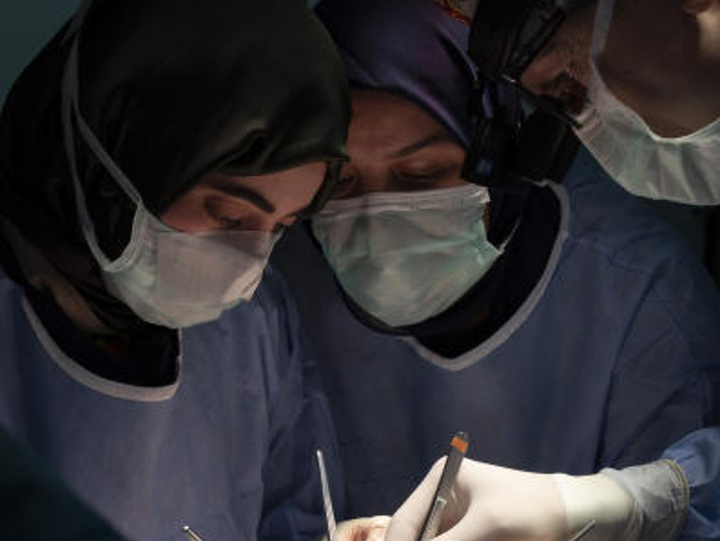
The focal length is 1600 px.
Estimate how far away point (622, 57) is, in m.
0.908
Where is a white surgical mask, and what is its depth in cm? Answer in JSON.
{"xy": [717, 142], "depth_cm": 91.0}
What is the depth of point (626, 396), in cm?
131.9
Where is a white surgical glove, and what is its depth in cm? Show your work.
Location: (550, 511)
Edge pixels: (394, 518), (688, 507)
Size in the image = sqrt((688 - 394)**2 + (518 - 507)**2) = 294 px
True size ~ 21.3 cm
Distance from the camera = focal length * true size / size in the image = 1600 * 21.3 / 294 = 115.9 cm
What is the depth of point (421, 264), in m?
1.287
